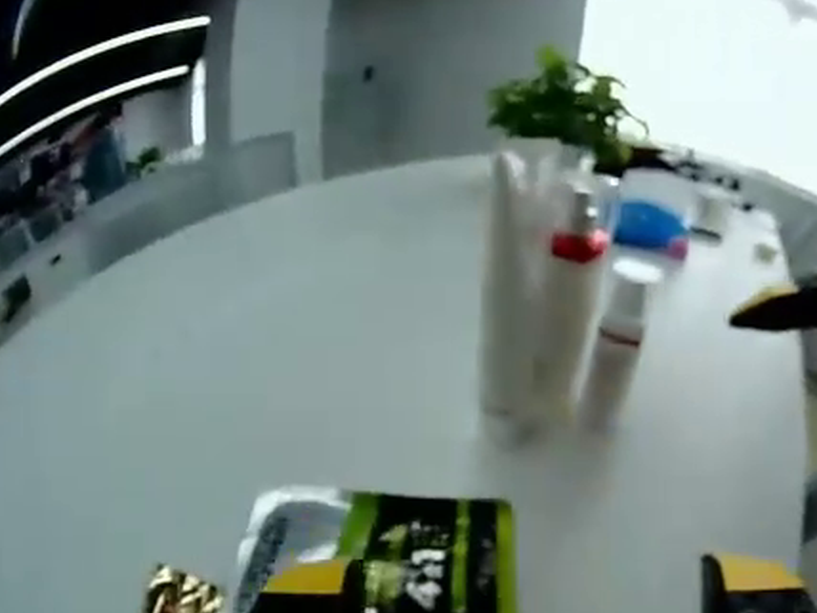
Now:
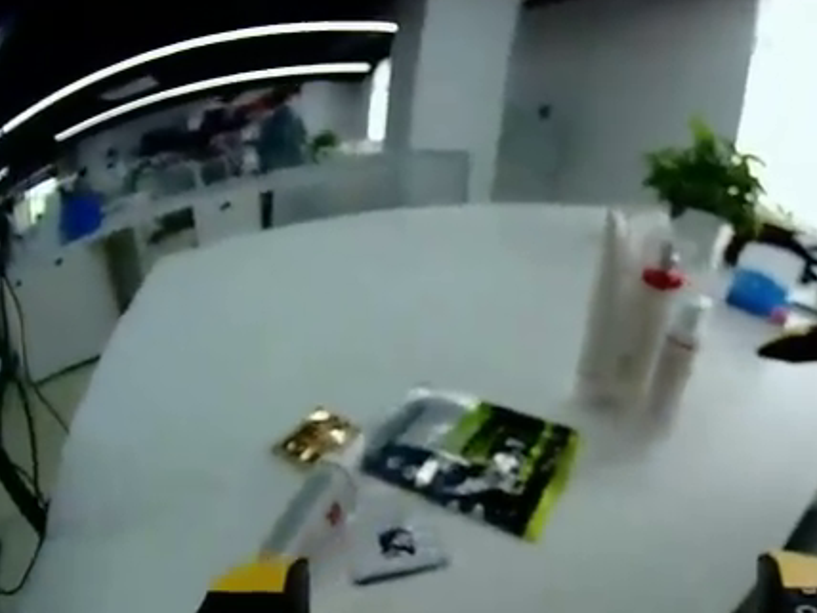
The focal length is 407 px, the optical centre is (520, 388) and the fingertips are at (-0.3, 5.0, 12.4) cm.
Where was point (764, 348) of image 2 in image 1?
[735, 317]
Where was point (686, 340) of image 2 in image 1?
[628, 333]
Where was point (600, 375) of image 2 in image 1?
[515, 407]
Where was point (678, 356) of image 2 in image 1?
[619, 355]
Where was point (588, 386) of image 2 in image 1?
[501, 427]
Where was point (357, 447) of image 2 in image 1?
out of view
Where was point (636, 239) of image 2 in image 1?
[539, 194]
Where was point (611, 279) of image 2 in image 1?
[510, 256]
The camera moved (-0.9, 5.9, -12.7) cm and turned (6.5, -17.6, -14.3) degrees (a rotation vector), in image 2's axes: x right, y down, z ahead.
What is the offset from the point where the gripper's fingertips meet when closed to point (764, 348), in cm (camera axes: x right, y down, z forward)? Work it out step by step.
In image 1: (735, 317)
Lens distortion: noticeable, but triangulation still works here
Corrected for the turn = (735, 317) rotated by (-6.5, 17.6, 14.3) degrees = (939, 439)
Shift in x = 939 - 764 = 175 px
Pixels from centre = 939 - 520 = 419 px
Depth = (focal length · move right - pixels from centre · move ahead) / shift = (407 · (-0.9) - 419 · (-12.7)) / 175 = (-366.3 - (-5321.3)) / 175 = 4955 / 175 = 28.3 cm
Right of the camera ≈ 19.6 cm
Down from the camera ≈ -3.2 cm
Offset = (right, down, depth) - fingertips = (19.6, -3.2, 28.3) - (-0.3, 5.0, 12.4) = (19.9, -8.2, 15.9) cm
If I closed now, would that point be between the fingertips? no
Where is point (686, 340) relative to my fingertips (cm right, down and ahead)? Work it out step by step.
In image 1: (628, 333)
Lens distortion: too large to triangulate
Estimated depth ≈ 33.0 cm
Right of the camera ≈ 14.4 cm
Down from the camera ≈ -4.1 cm
Offset = (right, down, depth) - fingertips = (14.4, -4.1, 33.0) - (-0.3, 5.0, 12.4) = (14.7, -9.1, 20.6) cm
If I closed now, would that point be between the fingertips? no
